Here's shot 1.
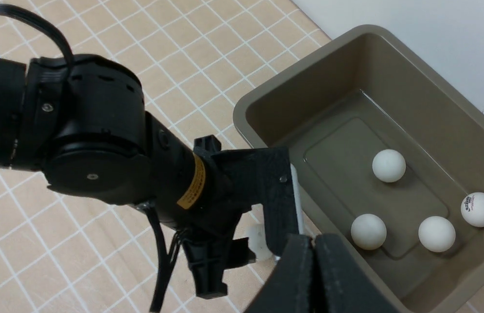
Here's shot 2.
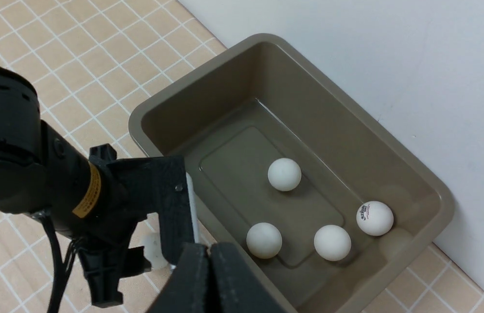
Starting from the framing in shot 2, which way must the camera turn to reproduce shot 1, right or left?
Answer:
Left.
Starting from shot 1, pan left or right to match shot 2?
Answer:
Right.
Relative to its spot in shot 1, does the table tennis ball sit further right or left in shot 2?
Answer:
Left.
